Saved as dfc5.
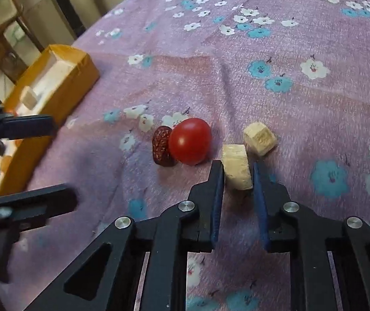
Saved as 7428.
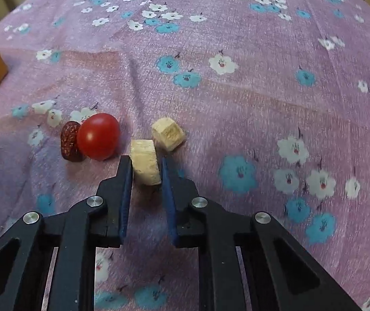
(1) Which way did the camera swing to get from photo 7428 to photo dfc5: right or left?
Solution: left
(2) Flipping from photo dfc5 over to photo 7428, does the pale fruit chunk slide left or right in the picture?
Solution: left
